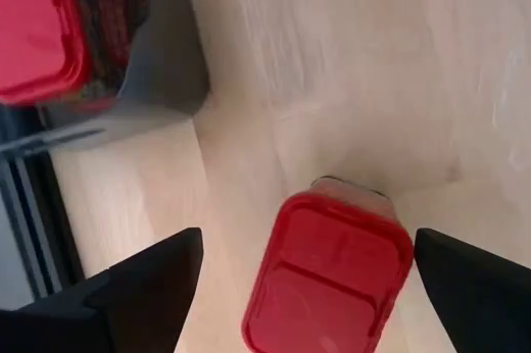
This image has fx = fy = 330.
Q1. Please report the left/right offset of the red lid @ column 336, row 264 from the gripper. Answer in centimeters. Answer in a sentence.
A1. The arm's lateral step to align the jaws with the red lid @ column 336, row 264 is 0.8 cm to the right.

Q2. How far is the red lid @ column 336, row 264 from where the picture was taken in centimeters? Answer in a sentence.
A2. From the look of it, the red lid @ column 336, row 264 is 10.9 cm from the camera.

